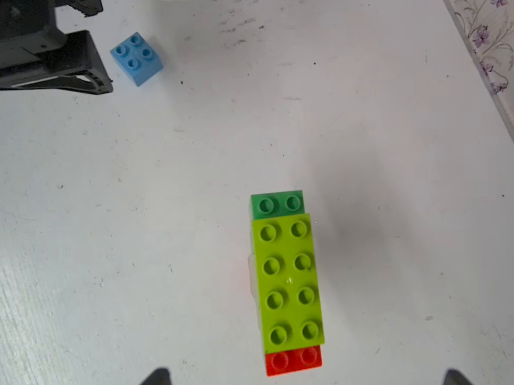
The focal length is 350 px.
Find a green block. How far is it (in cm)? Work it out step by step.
Pixel: (290, 308)
Opposite edges: (255, 287), (316, 280)
Size in pixels = sqrt((316 - 255)**2 + (287 - 280)**2) = 61 px
Physical size ~ 3.2 cm
Distance from the camera = focal length * physical size / size in pixels = 350 * 3.2 / 61 = 18.4 cm
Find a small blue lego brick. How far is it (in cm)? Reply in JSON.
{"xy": [136, 57], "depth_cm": 33.0}
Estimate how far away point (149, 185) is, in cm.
33.0
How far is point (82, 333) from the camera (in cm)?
29.8
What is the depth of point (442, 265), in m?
0.371
